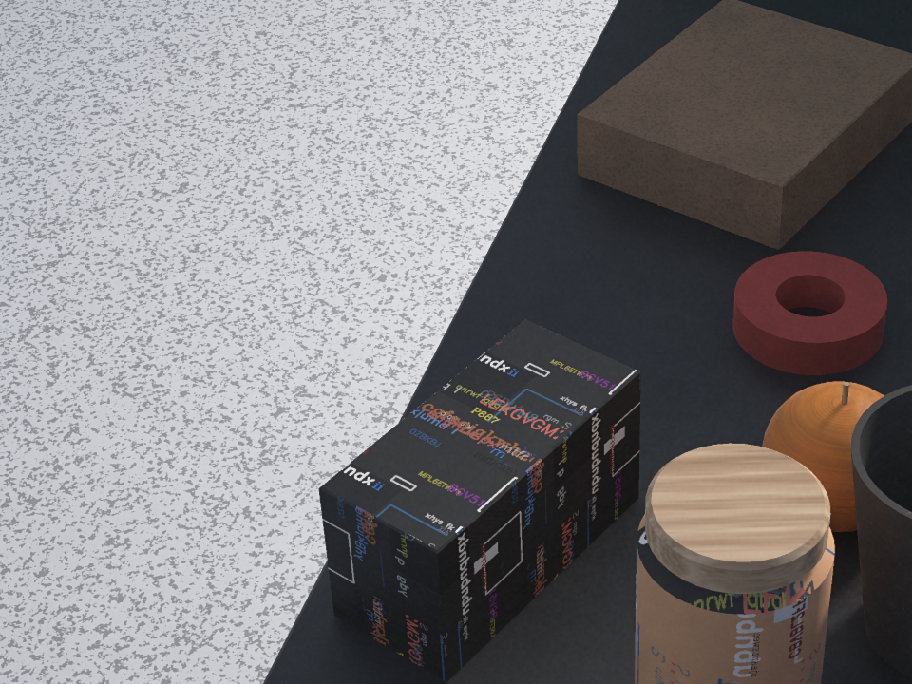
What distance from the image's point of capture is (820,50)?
1.044 metres

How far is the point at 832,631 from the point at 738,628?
0.123m

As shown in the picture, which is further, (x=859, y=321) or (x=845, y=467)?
(x=859, y=321)

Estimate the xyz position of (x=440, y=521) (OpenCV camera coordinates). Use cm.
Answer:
(-0.6, 6.7, 73.0)

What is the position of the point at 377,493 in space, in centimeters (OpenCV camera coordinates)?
(-3.0, 5.7, 74.3)

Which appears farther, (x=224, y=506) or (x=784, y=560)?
(x=224, y=506)

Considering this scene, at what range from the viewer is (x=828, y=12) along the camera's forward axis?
1.152 metres

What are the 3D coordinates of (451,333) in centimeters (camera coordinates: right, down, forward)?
(-0.2, -0.4, 93.2)

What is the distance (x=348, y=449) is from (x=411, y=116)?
596 millimetres

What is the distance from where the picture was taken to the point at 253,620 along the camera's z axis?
171.1cm

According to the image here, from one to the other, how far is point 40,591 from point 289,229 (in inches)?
22.68

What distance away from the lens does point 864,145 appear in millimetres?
1013

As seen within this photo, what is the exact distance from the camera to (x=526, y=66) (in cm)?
242.1

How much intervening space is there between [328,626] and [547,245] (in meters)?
0.273

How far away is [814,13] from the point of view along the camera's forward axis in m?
1.152

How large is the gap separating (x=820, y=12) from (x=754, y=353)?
32.7 centimetres

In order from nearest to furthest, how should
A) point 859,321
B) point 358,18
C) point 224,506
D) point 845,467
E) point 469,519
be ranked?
point 469,519, point 845,467, point 859,321, point 224,506, point 358,18

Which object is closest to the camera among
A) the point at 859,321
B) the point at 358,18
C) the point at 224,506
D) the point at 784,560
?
the point at 784,560

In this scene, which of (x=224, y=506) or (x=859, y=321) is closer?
(x=859, y=321)

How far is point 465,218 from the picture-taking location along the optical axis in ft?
7.124

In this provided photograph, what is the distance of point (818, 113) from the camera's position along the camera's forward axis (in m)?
0.996

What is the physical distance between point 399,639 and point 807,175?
1.124 ft

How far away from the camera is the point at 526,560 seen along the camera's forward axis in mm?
776
